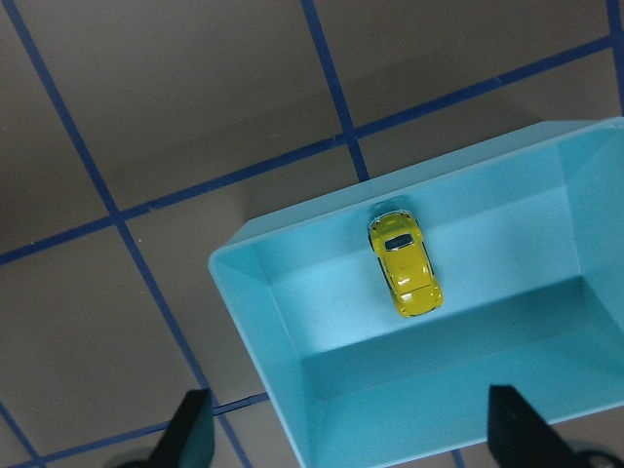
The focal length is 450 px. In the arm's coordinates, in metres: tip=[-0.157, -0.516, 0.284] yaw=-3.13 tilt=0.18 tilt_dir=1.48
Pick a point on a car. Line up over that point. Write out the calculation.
Car: at (395, 236)
Spot straight below the gripper: (332, 215)
Offset right in the picture: about 0.056 m
Offset up in the picture: about -0.013 m
Picture right, in the arm's axes = (cos(yaw), sin(yaw)) = (cos(-3.13), sin(-3.13)) = (-1.000, -0.012)
Picture up, in the arm's axes = (-sin(yaw), cos(yaw)) = (0.012, -1.000)
Move = offset right * picture right + offset up * picture up = 0.056 * (-1.000, -0.012) + (-0.013) * (0.012, -1.000) = (-0.056, 0.012) m
Target = tip + move = (-0.157, -0.516) + (-0.056, 0.012) = (-0.213, -0.504) m
Length of the move = sqrt((-0.056)^2 + 0.012^2) = 0.057 m
Lined up to begin with (within 0.02 m)? 0.057 >= 0.02, so no
